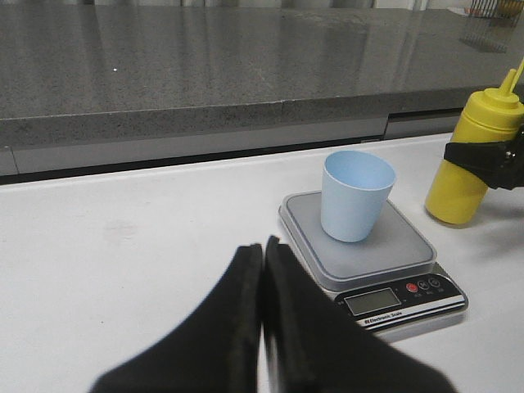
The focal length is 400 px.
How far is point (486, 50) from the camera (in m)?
0.943
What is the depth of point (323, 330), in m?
0.072
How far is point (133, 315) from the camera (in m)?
0.392
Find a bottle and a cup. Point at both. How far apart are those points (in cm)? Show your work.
Bottle: at (492, 116), depth: about 43.7 cm
Cup: at (357, 178), depth: about 45.3 cm
Offset in the image plane: about 15.6 cm
Depth offset = 45.3 - 43.7 = 1.6 cm
Total distance = sqrt(offset in the image plane^2 + depth offset^2) = sqrt(15.6^2 + 1.6^2) = 15.7 cm
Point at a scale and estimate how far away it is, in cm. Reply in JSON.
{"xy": [386, 278], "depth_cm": 42.5}
